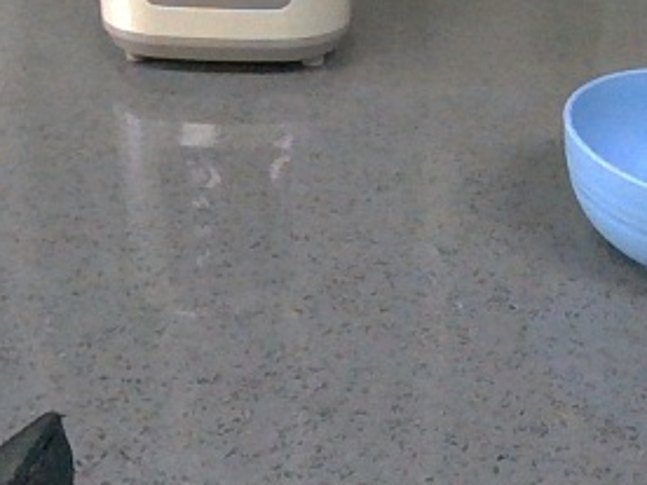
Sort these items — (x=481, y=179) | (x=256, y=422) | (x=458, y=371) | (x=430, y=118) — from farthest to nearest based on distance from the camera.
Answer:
(x=430, y=118) → (x=481, y=179) → (x=458, y=371) → (x=256, y=422)

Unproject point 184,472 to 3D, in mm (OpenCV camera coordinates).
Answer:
(-43, 72, 294)

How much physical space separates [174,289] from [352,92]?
217mm

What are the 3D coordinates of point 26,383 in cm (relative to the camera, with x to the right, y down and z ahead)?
(-10.3, 4.9, 32.8)

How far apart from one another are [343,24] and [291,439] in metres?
0.330

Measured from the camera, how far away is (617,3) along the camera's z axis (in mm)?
708

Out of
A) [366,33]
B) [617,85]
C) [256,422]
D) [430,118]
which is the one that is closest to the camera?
[256,422]

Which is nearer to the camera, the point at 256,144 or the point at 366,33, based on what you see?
the point at 256,144

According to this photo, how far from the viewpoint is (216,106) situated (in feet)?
1.739

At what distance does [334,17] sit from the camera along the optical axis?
1.827ft

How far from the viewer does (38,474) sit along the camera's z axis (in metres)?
0.092

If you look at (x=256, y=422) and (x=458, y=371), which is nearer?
(x=256, y=422)

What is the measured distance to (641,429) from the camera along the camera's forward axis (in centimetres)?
31.1

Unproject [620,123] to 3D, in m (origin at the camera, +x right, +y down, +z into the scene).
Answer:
(0.138, -0.056, 0.429)

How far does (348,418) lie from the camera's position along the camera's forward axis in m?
0.315

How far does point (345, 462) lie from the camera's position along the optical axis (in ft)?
0.975

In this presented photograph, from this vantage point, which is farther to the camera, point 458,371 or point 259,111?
point 259,111

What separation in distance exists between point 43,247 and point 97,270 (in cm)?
3.2

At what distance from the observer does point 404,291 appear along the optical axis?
377mm

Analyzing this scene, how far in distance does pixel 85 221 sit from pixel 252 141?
0.109 metres

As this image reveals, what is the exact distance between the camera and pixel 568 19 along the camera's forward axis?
2.211 ft

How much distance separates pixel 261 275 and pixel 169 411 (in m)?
0.086

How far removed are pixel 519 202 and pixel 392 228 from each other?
6.6 cm
